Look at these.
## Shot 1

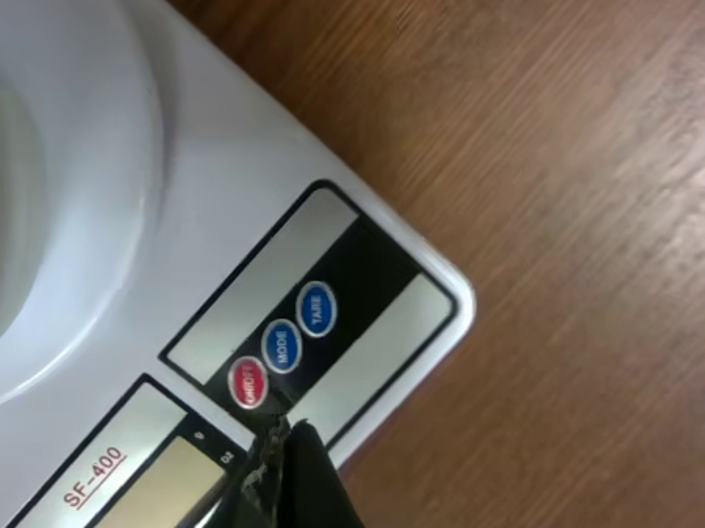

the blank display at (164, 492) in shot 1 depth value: 14 cm
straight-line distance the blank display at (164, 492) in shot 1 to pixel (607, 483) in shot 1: 14 cm
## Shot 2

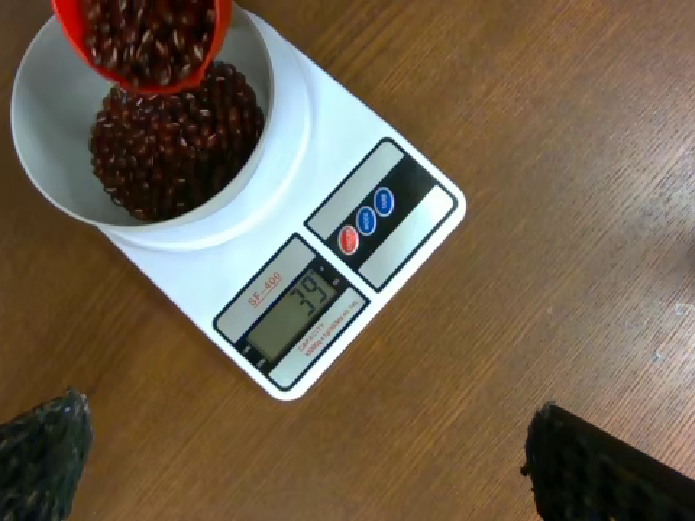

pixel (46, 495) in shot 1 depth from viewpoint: 14 cm
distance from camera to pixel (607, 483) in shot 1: 17 cm
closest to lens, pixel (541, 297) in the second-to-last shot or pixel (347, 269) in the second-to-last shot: Pixel (347, 269) in the second-to-last shot
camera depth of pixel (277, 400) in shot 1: 14 cm
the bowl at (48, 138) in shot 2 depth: 21 cm
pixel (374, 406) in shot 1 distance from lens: 15 cm
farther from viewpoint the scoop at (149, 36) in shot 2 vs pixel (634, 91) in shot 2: Pixel (634, 91) in shot 2
